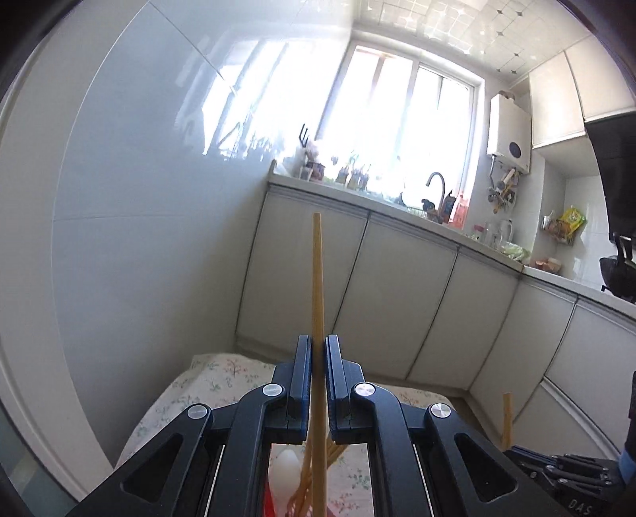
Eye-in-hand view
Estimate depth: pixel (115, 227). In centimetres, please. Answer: I'd estimate 25.4 cm.
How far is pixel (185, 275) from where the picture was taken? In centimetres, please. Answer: Around 50.6 cm.
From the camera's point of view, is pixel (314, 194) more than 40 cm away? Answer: Yes
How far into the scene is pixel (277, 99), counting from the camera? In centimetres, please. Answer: Depth: 63.6 cm.
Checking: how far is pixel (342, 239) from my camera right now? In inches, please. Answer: The depth is 36.0 in.
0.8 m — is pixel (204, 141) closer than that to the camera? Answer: Yes
